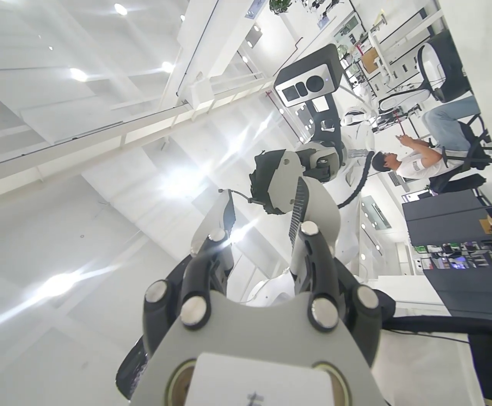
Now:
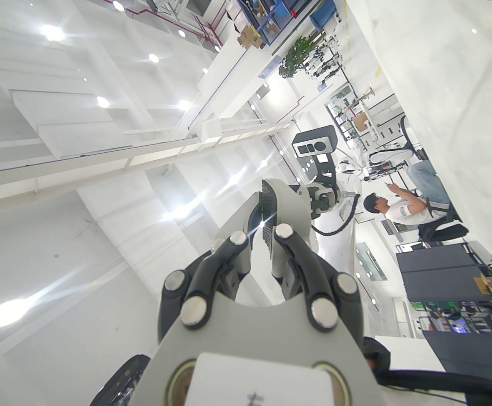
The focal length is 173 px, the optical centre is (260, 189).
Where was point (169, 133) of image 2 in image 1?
[157, 102]
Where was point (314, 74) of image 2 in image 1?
[313, 4]
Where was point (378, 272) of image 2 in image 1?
[383, 222]
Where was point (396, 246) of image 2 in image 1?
[402, 196]
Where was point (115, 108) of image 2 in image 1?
[94, 81]
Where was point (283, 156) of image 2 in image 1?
[284, 115]
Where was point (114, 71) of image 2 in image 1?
[80, 34]
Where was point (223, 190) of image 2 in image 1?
[225, 159]
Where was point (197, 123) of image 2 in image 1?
[185, 86]
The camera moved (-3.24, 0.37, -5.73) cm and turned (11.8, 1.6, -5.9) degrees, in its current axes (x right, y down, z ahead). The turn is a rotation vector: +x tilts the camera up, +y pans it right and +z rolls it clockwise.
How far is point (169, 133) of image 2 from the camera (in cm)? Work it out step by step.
Same point in image 1: (157, 102)
Lens distortion: small
Corrected for the turn = (157, 102) rotated by (-11.8, -1.6, 5.9) degrees = (166, 133)
Parallax in x = 166 − 169 = -3 px, too small to triangulate
Depth ≈ 513.7 cm
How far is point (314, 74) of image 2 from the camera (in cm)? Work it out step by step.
Same point in image 1: (313, 4)
Lens distortion: small
Corrected for the turn = (313, 4) rotated by (-11.8, -1.6, 5.9) degrees = (314, 73)
Parallax in y = 73 − 74 = -1 px, too small to triangulate
Depth ≈ 570.5 cm
